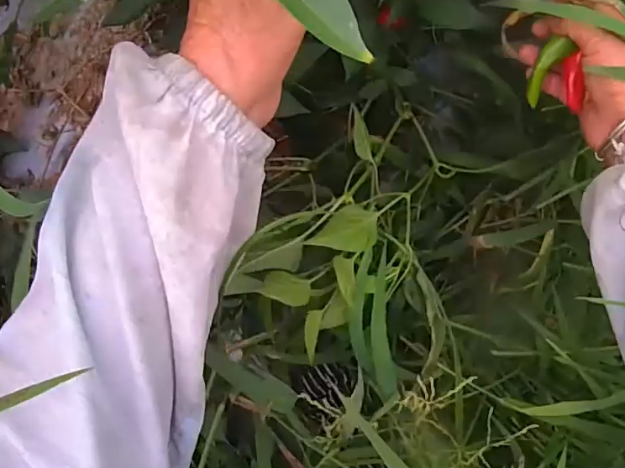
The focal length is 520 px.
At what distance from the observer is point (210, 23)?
188mm

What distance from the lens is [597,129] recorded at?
29.1cm

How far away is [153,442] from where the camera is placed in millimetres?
170

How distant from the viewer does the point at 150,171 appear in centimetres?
17.1

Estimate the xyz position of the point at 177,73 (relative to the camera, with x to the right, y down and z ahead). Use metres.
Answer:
(-0.054, -0.058, 0.186)

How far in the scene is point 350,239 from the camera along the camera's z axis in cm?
35.5

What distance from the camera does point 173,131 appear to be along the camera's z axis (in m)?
0.176

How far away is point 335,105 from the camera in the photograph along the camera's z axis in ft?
1.541

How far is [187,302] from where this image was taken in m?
0.184

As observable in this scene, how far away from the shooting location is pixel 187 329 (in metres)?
0.189
